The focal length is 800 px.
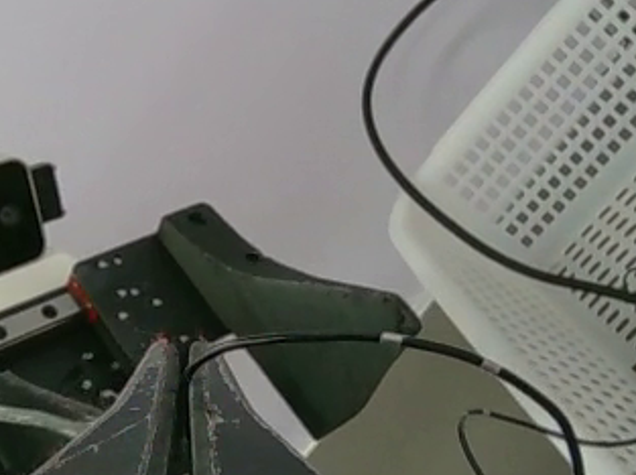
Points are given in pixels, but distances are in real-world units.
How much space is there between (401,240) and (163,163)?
0.637 ft

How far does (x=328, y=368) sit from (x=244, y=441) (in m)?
0.142

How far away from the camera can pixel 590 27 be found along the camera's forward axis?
1.747ft

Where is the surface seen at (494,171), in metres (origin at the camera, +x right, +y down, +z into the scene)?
(0.115, -0.044, 0.551)

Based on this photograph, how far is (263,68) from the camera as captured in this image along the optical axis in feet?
1.974

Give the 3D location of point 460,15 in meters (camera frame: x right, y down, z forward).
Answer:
(0.108, -0.172, 0.639)

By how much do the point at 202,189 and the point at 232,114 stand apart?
0.207 feet

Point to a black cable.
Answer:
(299, 337)

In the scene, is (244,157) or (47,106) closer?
(47,106)

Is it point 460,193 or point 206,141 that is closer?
point 460,193

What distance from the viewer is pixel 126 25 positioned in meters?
0.557

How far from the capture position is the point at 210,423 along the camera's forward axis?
100mm

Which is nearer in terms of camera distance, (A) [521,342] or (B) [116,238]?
(A) [521,342]

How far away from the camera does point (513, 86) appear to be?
53.7 centimetres

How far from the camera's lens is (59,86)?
557 millimetres

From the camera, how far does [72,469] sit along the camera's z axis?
0.084m

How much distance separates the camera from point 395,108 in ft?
2.128

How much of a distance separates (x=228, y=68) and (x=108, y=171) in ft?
0.390
